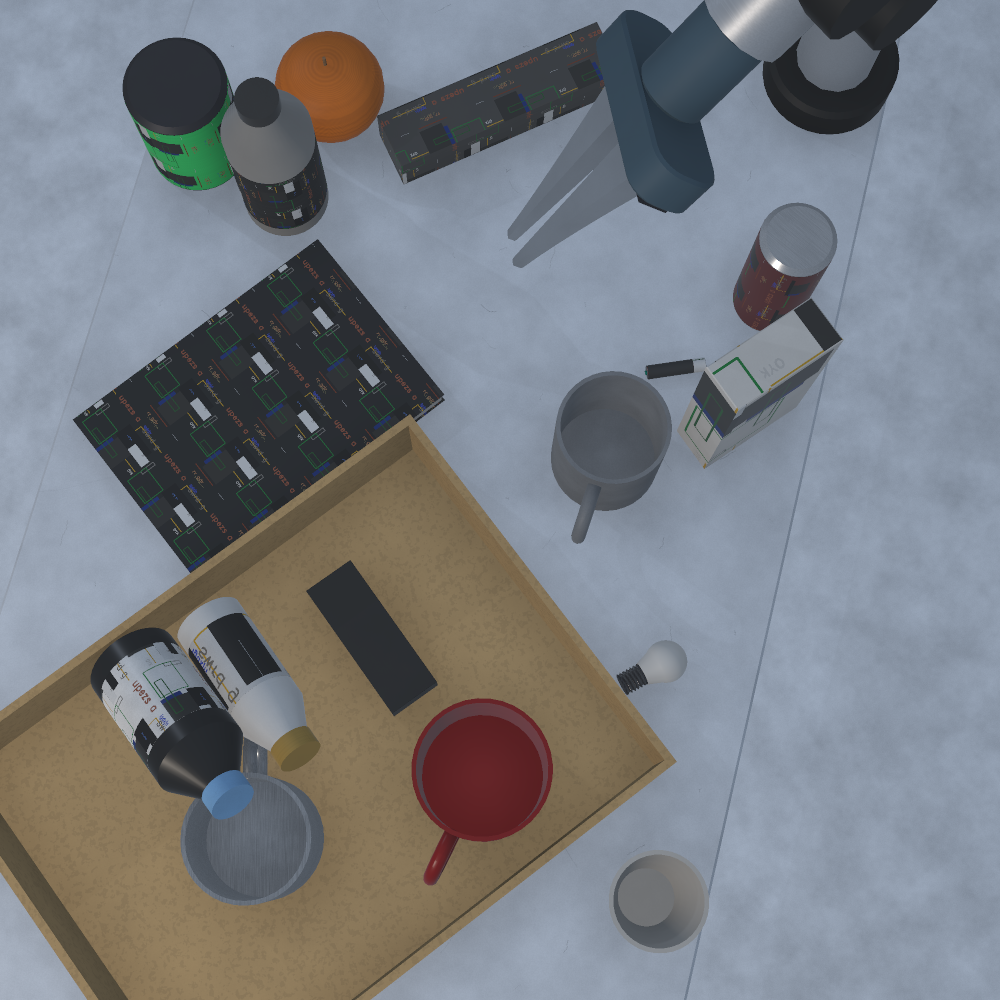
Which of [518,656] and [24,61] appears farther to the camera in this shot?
[24,61]

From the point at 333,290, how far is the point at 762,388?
1.146ft

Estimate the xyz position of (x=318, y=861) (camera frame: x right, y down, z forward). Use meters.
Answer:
(-0.127, 0.252, 1.174)

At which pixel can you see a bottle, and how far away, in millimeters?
[249, 680], 1100 millimeters

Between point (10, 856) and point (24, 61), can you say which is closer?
point (10, 856)

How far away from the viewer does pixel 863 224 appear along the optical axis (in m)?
1.944

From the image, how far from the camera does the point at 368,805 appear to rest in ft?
3.901

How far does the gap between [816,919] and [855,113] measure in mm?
904

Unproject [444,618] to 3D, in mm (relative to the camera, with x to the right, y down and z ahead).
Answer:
(-40, 86, 1216)

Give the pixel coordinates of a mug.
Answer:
[254,840]

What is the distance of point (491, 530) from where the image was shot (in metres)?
1.156

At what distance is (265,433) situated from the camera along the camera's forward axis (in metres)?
1.229

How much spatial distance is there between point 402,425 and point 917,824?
0.912m

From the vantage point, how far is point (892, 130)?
6.455 feet

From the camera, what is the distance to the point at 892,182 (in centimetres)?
195.5

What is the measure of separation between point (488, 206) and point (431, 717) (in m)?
0.389

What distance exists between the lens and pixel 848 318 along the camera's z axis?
192.1 centimetres

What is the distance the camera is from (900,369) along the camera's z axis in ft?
6.264
